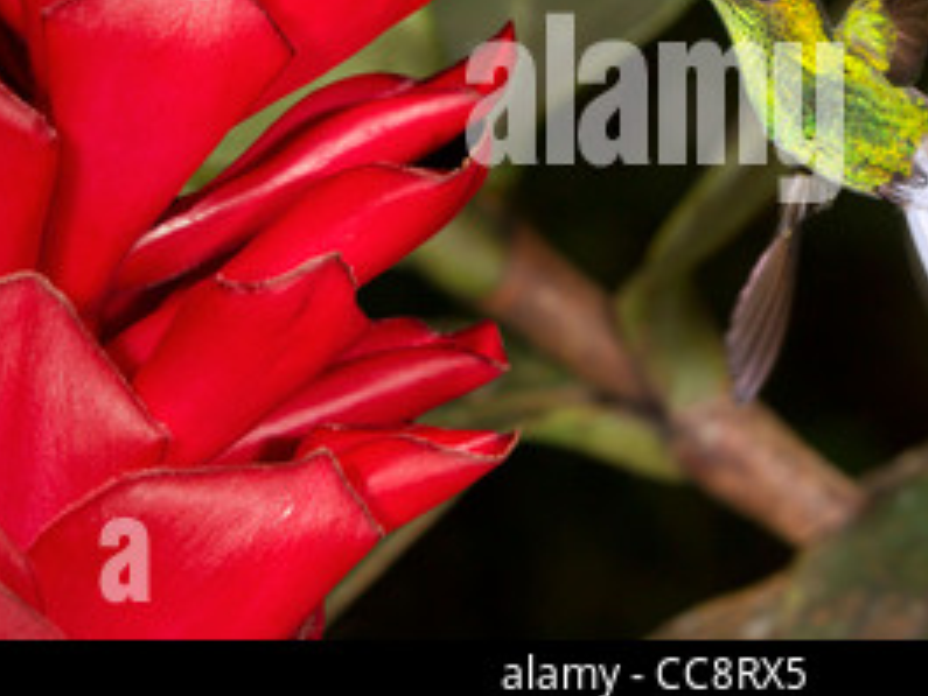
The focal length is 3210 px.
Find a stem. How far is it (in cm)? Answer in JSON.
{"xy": [691, 428], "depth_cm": 57.8}
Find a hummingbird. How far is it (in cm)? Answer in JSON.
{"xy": [898, 134], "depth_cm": 41.4}
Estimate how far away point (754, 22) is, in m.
0.404
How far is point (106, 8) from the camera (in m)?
0.357
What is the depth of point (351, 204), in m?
0.382
